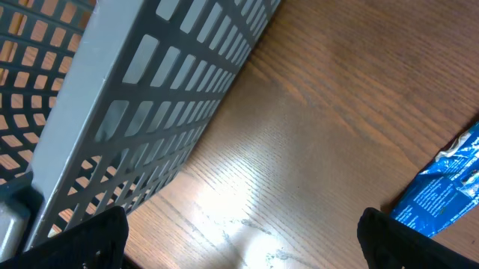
The lateral move that lines the hand up with the blue snack packet is 23.0 centimetres right.
The forward distance from the fingertips along the gripper's axis to the blue snack packet is 14.6 centimetres.
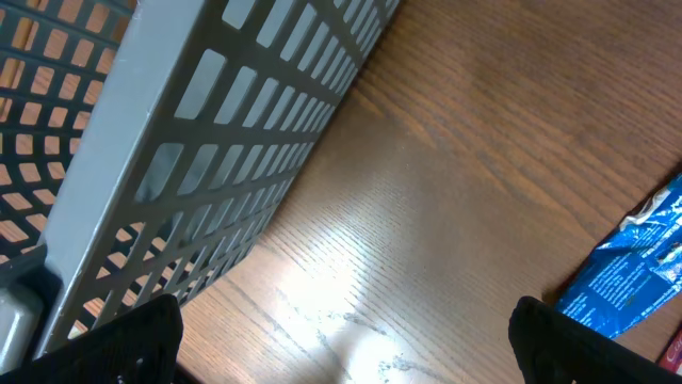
The lateral move that lines the hand up with the blue packet is 22.9 centimetres right.
The forward distance from the fingertips along the gripper's axis to the blue packet is 14.5 centimetres.
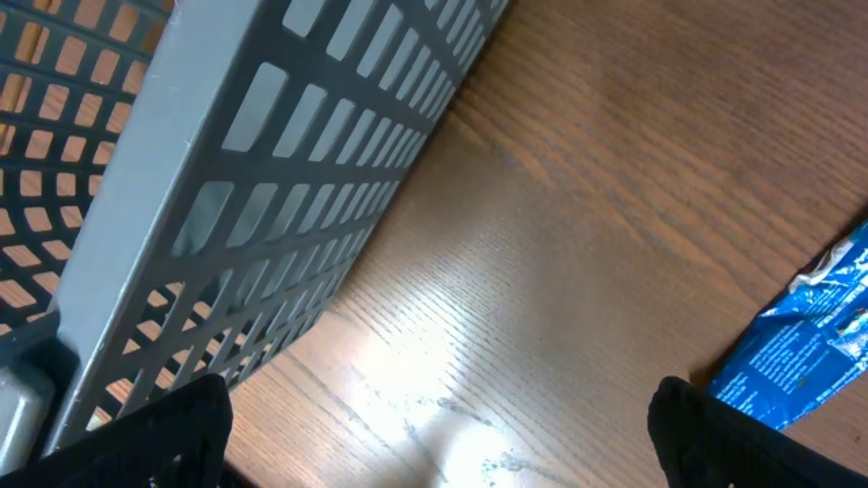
The lateral move that lines the hand up with the blue snack packet is 22.9 centimetres right.
The forward distance from the fingertips along the gripper's axis to the blue snack packet is 14.6 centimetres.
